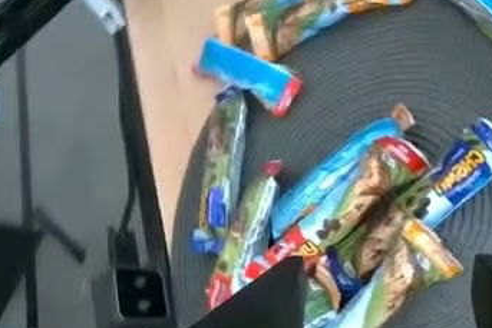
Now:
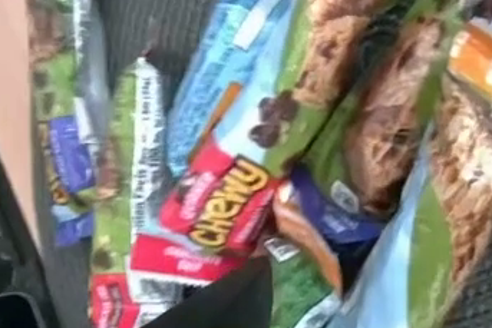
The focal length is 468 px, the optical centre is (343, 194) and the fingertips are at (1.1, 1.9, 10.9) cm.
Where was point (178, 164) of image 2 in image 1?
[277, 233]
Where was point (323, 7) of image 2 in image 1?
[361, 190]
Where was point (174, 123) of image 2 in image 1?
[280, 214]
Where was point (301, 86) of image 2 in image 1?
[343, 218]
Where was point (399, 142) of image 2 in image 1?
[378, 254]
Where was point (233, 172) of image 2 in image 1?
[303, 245]
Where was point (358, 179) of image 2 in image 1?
[358, 264]
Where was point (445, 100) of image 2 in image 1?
[397, 245]
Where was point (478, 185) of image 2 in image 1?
[401, 280]
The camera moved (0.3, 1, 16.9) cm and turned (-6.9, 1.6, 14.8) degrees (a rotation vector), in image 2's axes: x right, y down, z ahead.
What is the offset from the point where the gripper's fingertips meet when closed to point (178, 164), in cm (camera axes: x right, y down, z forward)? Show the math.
Match in image 1: (277, 233)
Lens distortion: small
Corrected for the turn = (277, 233) rotated by (6.9, -1.6, -14.8) degrees = (269, 194)
Shift in x = 269 - 178 = 91 px
Pixels from centre = 269 - 343 = -74 px
Depth = (focal length · move right - pixels from centre · move ahead) / shift = (468 · 0.3 - (-74) · 16.9) / 91 = (140.4 - (-1250.6)) / 91 = 1391 / 91 = 15.3 cm
Right of the camera = (x - centre x) · depth / focal length = (178 - 343) · 15.3 / 468 = -5.4 cm
Down from the camera = (y - centre y) · depth / focal length = (164 - 194) · 15.3 / 468 = -1.0 cm
From the fingertips = (right, down, depth) - fingertips = (-5.4, -1.0, 15.3) - (1.1, 1.9, 10.9) = (-6.5, -2.9, 4.4) cm
Is that point where the fingertips would close? no
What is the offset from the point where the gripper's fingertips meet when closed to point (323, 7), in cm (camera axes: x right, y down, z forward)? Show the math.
Match in image 1: (361, 190)
Lens distortion: small
Corrected for the turn = (361, 190) rotated by (6.9, -1.6, -14.8) degrees = (339, 131)
Shift in y = 131 - 7 = 124 px
Pixels from centre = 131 - 194 = -63 px
Depth = (focal length · move down - pixels from centre · move ahead) / shift = (468 · 1 - (-63) · 16.9) / 124 = (468 - (-1064.7)) / 124 = 1532.7 / 124 = 12.4 cm
Right of the camera = (x - centre x) · depth / focal length = (323 - 343) · 12.4 / 468 = -0.5 cm
Down from the camera = (y - centre y) · depth / focal length = (7 - 194) · 12.4 / 468 = -5.0 cm
From the fingertips = (right, down, depth) - fingertips = (-0.5, -5.0, 12.4) - (1.1, 1.9, 10.9) = (-1.6, -6.9, 1.5) cm
Is that point where the fingertips would close? no
